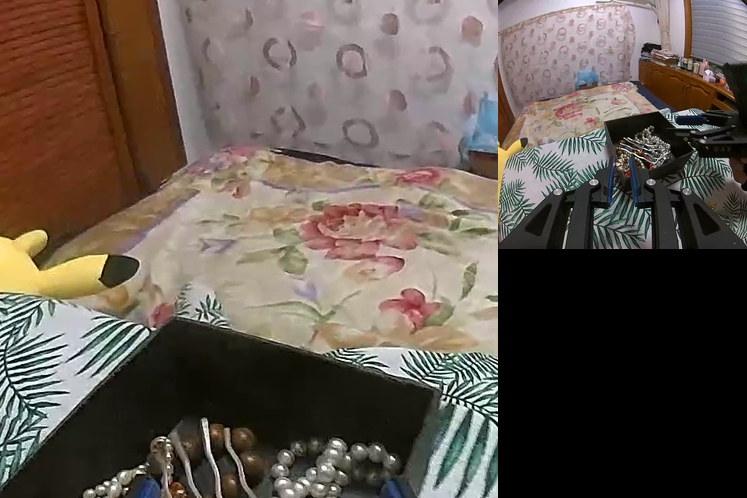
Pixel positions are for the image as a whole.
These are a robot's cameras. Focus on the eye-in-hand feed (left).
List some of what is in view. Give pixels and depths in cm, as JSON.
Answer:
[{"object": "flowered bedspread", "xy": [430, 263], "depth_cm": 86.9}, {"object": "black jewelry box", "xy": [273, 380], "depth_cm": 19.5}]

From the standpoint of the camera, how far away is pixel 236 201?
122.7cm

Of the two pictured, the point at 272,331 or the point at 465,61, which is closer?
the point at 272,331

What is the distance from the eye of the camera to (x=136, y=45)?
1.974 m

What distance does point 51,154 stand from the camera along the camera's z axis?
1.122 metres

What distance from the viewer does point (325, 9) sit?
1.794 metres

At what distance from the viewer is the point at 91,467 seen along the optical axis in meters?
0.182

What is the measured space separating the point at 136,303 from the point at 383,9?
152.2 centimetres

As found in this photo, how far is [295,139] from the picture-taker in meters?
2.144

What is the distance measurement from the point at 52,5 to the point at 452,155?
152.8cm

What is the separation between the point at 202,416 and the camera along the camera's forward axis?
0.226m

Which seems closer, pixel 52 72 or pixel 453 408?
pixel 453 408

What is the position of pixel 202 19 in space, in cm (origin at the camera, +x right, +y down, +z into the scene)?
(-21.9, -107.8, 205.6)

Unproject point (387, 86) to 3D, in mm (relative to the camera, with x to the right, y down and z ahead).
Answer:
(536, -679, 1832)

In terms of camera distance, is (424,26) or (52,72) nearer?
(52,72)

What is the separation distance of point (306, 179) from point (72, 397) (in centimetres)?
110.1

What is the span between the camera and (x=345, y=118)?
1.980 meters

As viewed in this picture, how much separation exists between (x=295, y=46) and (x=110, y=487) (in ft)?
6.613
